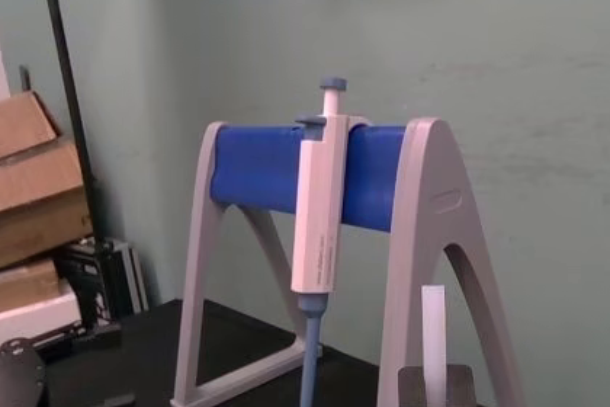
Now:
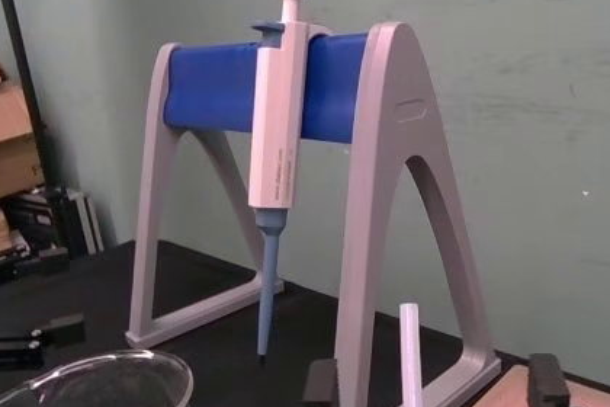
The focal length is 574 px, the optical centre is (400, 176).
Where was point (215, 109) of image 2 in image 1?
[259, 189]
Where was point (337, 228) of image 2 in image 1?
[374, 285]
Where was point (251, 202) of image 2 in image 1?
[294, 287]
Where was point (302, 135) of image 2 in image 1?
[343, 221]
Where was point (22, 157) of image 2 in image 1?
[73, 209]
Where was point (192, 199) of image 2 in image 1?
[232, 252]
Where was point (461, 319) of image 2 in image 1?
[498, 397]
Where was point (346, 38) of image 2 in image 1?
[384, 129]
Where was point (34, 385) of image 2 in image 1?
out of view
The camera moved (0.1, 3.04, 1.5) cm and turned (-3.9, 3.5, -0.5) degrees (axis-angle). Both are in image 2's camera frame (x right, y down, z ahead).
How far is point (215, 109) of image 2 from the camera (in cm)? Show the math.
Same point in image 1: (259, 189)
Lens distortion: small
With the camera's turn undone = (259, 189) rotated by (3.9, -3.5, 0.5) degrees = (221, 148)
Disparity in y = 148 - 109 = 39 px
Pixels from centre = 148 - 176 = -28 px
Depth = (focal length * move down - pixels from centre * move ahead) / disparity = (574 * 3.04 - (-28) * 1.5) / 39 = (1744.96 - (-42)) / 39 = 1786.96 / 39 = 45.8 cm
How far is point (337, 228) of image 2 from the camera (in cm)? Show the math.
Same point in image 1: (374, 285)
Lens distortion: small
With the camera's turn undone = (374, 285) rotated by (3.9, -3.5, 0.5) degrees = (338, 245)
Disparity in y = 245 - 228 = 17 px
Pixels from centre = 245 - 176 = 69 px
Depth = (focal length * move down - pixels from centre * move ahead) / disparity = (574 * 3.04 - 69 * 1.5) / 17 = (1744.96 - 103.5) / 17 = 1641.46 / 17 = 96.6 cm
